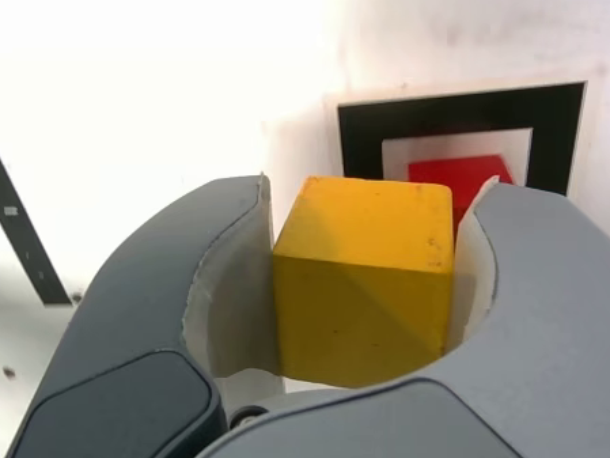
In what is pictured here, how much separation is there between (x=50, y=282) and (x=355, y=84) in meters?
0.208

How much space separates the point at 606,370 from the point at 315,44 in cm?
17.7

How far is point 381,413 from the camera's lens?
6.0 centimetres

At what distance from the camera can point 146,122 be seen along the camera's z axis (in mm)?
239

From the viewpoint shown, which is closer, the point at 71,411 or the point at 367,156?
the point at 71,411

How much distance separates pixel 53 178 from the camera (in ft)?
0.855

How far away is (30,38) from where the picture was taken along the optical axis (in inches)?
8.70

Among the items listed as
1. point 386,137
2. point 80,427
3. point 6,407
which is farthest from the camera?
point 6,407

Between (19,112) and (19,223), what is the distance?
0.068 m

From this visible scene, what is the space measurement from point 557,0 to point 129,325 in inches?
7.67

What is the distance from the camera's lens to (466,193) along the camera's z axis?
0.231 meters

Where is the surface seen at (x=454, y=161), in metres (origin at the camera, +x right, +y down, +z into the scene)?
(0.065, -0.030, 0.237)

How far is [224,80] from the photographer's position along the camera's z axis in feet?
0.738

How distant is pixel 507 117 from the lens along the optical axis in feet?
0.736

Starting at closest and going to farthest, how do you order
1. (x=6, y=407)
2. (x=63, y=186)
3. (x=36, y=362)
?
(x=63, y=186)
(x=36, y=362)
(x=6, y=407)

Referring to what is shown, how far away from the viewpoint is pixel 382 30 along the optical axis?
0.685 feet

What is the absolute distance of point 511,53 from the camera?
0.210m

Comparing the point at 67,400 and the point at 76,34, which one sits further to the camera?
the point at 76,34

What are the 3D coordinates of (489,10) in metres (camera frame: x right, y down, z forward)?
(0.068, -0.081, 0.202)

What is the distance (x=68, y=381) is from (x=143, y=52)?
0.182 meters

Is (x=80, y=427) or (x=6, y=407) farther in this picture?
(x=6, y=407)

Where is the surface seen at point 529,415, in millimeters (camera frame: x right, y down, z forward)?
(24, 20, 59)
